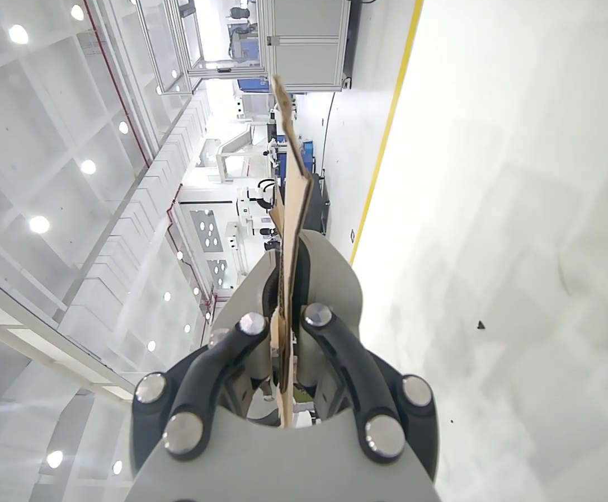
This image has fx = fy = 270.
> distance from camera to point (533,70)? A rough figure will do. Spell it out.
Sixteen centimetres.
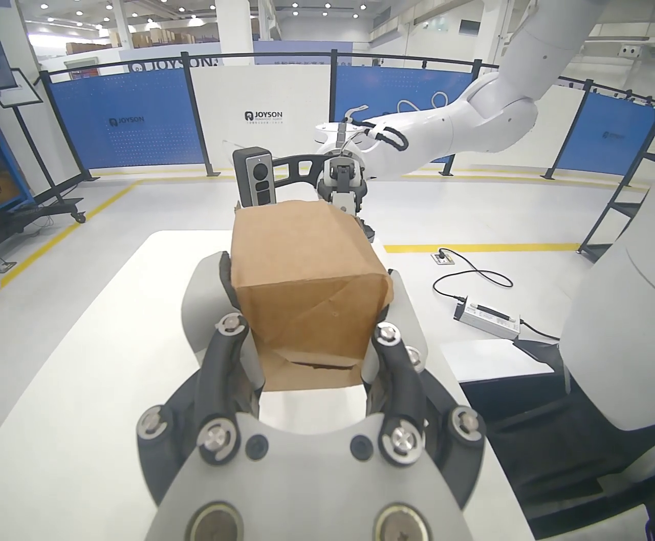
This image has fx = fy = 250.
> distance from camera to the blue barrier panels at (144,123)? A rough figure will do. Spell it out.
Two hundred fifty centimetres.
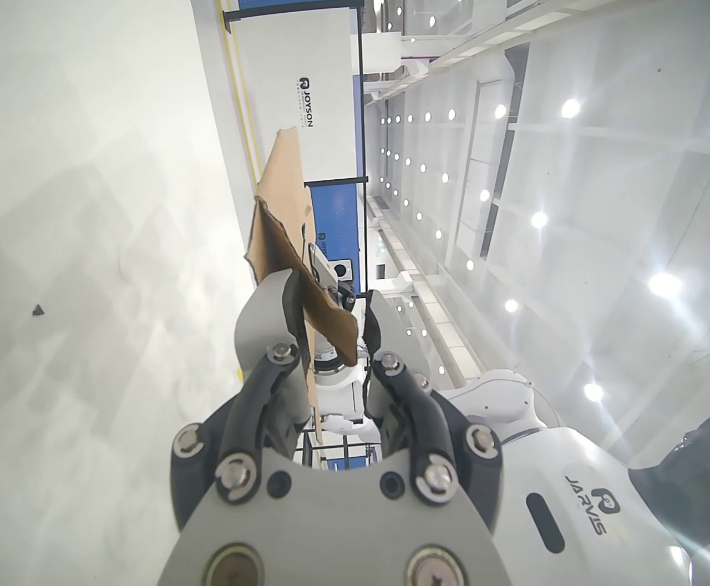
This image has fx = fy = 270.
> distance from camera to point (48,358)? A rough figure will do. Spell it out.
Sixteen centimetres.
